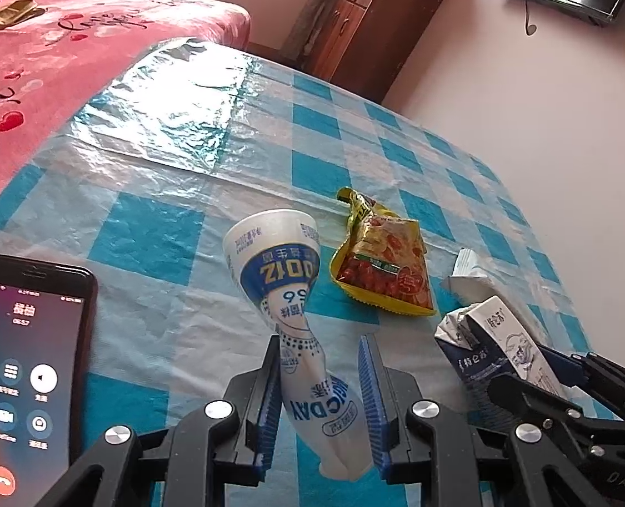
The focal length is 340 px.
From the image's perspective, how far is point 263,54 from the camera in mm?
2285

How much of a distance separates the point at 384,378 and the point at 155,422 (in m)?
0.094

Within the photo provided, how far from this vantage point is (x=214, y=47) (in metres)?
0.414

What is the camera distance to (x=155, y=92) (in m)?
0.273

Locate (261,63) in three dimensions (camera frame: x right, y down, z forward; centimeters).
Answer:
(-7.5, -27.4, 43.3)

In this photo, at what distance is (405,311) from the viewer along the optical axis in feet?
0.692

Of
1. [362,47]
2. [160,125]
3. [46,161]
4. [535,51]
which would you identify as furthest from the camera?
[362,47]

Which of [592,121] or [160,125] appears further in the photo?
[592,121]

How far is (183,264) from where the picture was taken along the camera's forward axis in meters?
0.173

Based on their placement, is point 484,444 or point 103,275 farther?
point 103,275

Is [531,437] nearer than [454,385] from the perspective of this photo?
Yes

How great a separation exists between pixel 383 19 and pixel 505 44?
0.704 m

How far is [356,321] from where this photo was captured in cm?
19.8

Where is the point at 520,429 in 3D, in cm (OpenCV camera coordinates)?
(5.1, 4.3, 6.4)

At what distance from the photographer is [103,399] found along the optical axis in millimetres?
111

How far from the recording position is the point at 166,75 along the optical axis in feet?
0.996

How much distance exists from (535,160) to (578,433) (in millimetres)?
855

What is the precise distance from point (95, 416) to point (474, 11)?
62.32 inches

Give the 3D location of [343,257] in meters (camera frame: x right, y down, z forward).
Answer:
(0.019, 0.002, 0.205)

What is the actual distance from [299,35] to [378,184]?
249.7cm

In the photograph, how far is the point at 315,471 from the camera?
129mm

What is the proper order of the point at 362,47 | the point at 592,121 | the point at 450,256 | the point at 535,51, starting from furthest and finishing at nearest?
the point at 362,47 → the point at 535,51 → the point at 592,121 → the point at 450,256

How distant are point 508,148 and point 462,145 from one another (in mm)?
222
